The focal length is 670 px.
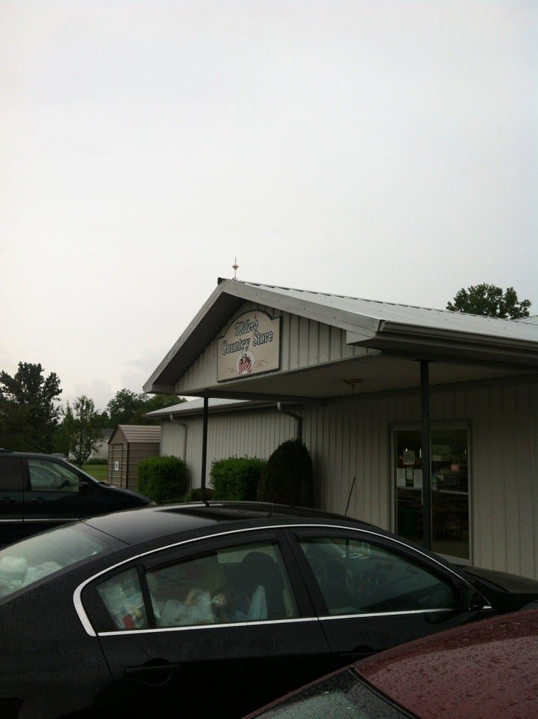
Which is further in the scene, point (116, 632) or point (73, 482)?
point (73, 482)

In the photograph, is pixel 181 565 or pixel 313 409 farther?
pixel 313 409

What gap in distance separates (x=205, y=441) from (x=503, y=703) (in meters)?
9.47

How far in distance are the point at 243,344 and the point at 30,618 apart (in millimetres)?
6471

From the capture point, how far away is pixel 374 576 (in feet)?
12.5

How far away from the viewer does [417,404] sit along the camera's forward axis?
9.78 metres

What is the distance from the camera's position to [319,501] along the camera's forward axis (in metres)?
12.2

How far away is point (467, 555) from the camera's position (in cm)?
903

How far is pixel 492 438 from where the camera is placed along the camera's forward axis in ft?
28.2

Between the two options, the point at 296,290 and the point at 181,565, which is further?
the point at 296,290

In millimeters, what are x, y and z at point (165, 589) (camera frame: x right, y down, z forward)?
(-503, 1119, 3236)

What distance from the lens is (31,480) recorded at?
977 cm

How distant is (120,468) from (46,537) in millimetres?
20893

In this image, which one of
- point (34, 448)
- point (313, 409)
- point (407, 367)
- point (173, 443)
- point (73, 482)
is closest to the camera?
point (407, 367)

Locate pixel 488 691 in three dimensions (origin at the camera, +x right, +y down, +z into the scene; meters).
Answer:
(0.59, 0.89, 1.79)

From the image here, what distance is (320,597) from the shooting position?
3529 mm

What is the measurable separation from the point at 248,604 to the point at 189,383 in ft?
25.4

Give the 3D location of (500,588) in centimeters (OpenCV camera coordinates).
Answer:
(153, 152, 442)

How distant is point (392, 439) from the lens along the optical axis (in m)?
10.4

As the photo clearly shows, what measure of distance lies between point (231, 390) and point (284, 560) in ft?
24.8

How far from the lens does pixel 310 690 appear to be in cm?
217

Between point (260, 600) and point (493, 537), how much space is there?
5.94 meters

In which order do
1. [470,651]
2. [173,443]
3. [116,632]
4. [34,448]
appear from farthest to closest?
[34,448], [173,443], [116,632], [470,651]
